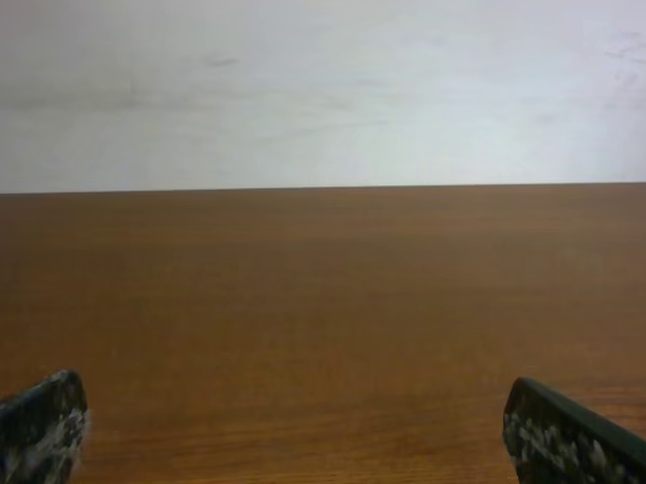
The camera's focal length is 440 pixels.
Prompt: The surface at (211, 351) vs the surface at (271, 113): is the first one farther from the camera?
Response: Nope

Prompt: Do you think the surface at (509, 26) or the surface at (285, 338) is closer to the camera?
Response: surface at (285, 338)

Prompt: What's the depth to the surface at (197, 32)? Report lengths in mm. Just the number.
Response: 521

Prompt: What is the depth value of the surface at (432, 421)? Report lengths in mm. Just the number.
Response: 296

